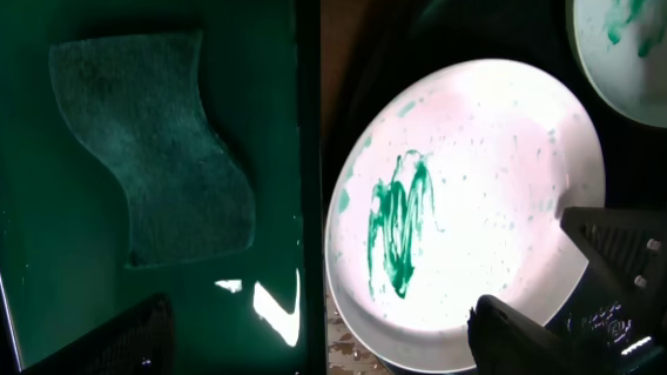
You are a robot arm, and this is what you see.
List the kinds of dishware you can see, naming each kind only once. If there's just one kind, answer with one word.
Plates
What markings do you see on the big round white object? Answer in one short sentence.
It has green streaks and scattered green specks on it.
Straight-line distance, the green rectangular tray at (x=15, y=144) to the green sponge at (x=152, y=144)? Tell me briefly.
About 7.9 centimeters, straight-line.
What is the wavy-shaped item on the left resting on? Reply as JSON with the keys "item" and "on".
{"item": "wavy sponge", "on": "green tray"}
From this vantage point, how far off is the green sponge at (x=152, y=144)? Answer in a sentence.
I'd say 18.5 centimeters.
